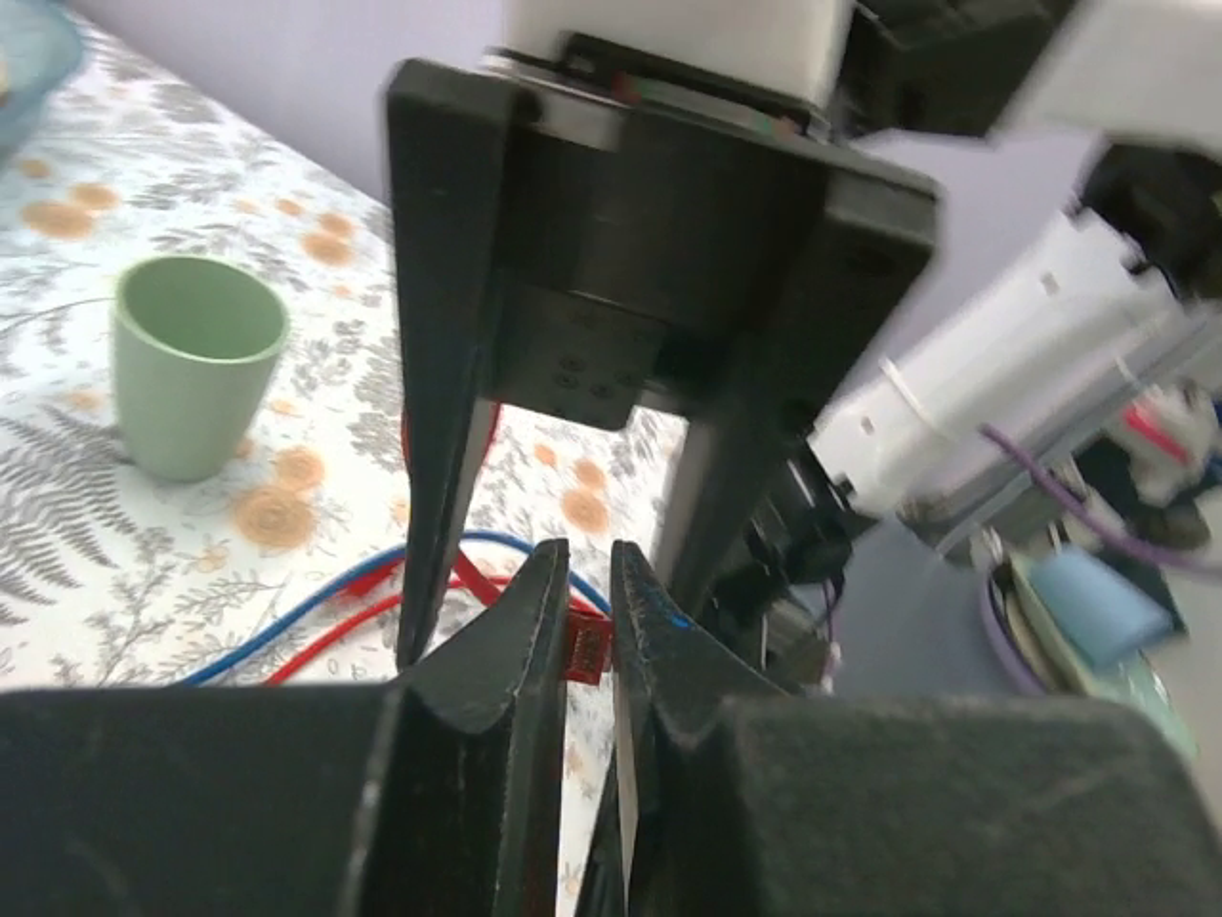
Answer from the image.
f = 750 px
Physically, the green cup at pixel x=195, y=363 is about 11.9 cm in length.
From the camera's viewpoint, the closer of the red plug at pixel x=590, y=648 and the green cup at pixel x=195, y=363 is the red plug.
